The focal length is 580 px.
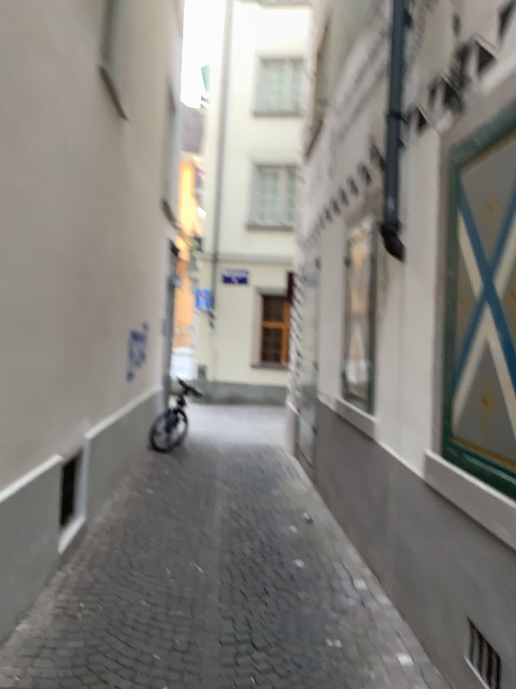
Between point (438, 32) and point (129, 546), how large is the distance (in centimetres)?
376

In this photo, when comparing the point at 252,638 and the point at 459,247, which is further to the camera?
the point at 252,638

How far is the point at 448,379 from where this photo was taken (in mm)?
2771

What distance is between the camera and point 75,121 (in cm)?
370

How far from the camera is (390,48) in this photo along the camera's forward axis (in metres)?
3.61

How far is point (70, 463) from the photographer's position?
4008mm

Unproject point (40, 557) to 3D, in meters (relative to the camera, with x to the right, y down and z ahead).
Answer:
(-1.26, 1.23, 3.34)

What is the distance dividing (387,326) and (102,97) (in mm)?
2859

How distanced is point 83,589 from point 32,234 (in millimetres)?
2057

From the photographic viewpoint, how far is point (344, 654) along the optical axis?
114 inches

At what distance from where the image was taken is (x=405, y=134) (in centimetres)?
344

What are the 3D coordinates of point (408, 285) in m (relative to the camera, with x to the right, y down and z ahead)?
(0.87, -0.33, 3.37)

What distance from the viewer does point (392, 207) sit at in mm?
3512

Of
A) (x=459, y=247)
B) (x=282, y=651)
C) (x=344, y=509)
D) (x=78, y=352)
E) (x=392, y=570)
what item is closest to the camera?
(x=459, y=247)

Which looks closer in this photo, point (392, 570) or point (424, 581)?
point (424, 581)

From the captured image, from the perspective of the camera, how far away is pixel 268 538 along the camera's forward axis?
462 centimetres

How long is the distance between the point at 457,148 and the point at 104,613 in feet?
9.78

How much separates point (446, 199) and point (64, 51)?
2.38m

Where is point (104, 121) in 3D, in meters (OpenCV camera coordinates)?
(-1.25, -1.79, 4.70)

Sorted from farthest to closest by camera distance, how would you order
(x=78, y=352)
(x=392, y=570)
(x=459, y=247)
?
(x=78, y=352) → (x=392, y=570) → (x=459, y=247)

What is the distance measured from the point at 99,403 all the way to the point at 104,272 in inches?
43.5

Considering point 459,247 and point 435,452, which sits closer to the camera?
point 459,247

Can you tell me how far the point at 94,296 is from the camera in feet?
14.9
